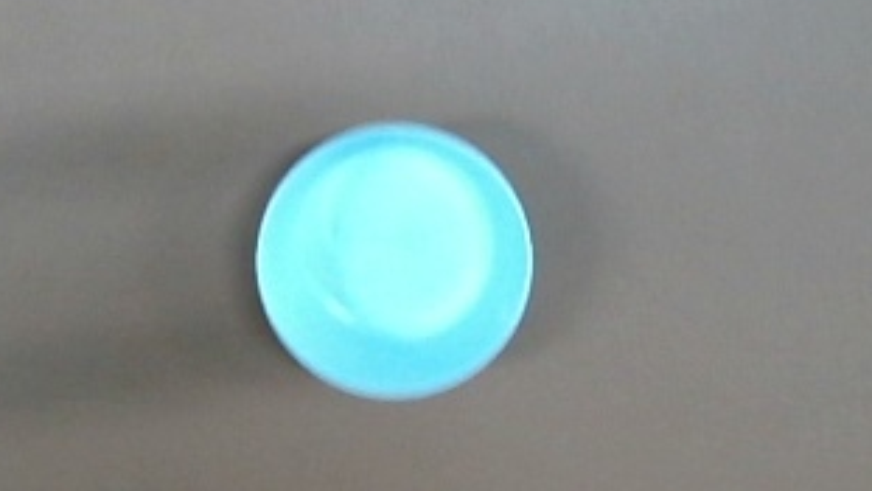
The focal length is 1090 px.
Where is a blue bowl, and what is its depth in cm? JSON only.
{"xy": [396, 259], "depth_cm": 50.5}
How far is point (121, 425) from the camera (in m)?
0.53
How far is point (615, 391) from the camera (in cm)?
51.8
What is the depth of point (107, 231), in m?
0.51
